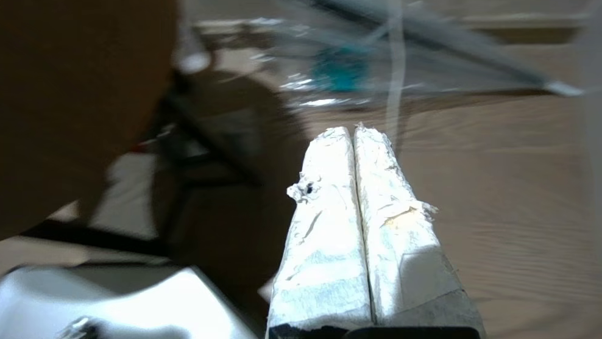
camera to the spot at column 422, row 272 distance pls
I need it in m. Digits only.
0.077
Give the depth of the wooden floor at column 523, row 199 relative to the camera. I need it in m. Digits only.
0.689
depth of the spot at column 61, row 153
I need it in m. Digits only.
0.285
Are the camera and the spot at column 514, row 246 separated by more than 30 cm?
yes
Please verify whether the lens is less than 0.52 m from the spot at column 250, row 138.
no
